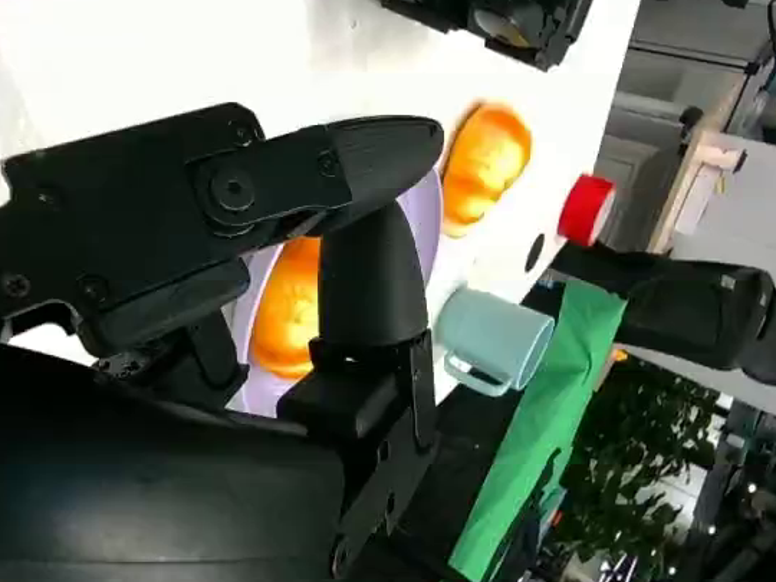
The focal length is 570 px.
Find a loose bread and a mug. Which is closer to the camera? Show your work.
Loose bread: at (489, 147), depth ≈ 41.1 cm
Mug: at (489, 341), depth ≈ 53.8 cm
Compare the depths: 41.1 < 53.8
Closer: loose bread
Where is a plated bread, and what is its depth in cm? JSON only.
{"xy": [289, 313], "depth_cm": 31.0}
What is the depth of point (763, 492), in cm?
435.4
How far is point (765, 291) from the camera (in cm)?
132.3
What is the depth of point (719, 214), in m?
1.94
